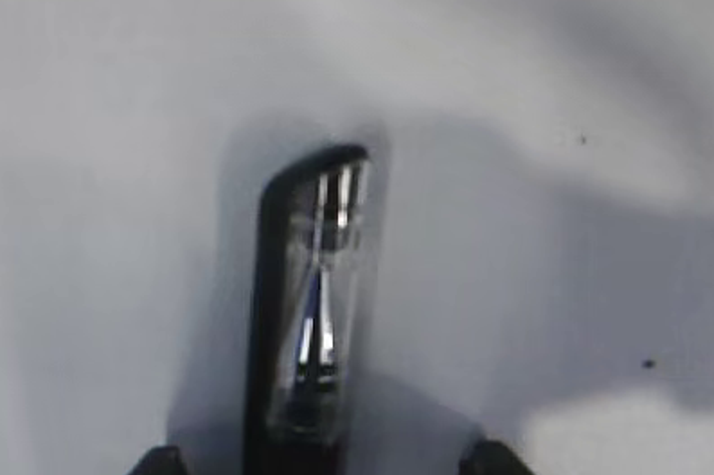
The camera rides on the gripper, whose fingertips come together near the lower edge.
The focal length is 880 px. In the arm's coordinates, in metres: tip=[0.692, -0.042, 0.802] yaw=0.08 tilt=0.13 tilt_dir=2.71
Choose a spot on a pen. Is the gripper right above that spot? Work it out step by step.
Pen: pixel (310, 355)
Going straight down, the gripper lands at: (317, 468)
Gap right in the image ~ 0.000 m
Gap up in the image ~ 0.019 m
Image right, in the arm's axes = (cos(yaw), sin(yaw)) = (cos(0.08), sin(0.08)) = (0.997, 0.080)
Image up, in the arm's axes = (-sin(yaw), cos(yaw)) = (-0.080, 0.997)
Move = gap right * image right + gap up * image up = 0.000 * (0.997, 0.080) + 0.019 * (-0.080, 0.997) = (-0.002, 0.019) m
Goal = tip + move = (0.692, -0.042) + (-0.002, 0.019) = (0.690, -0.023) m
Distance to move = sqrt((-0.002)**2 + 0.019**2) = 0.019 m
Lined up (within 0.02 m)? 0.019 < 0.02, so yes
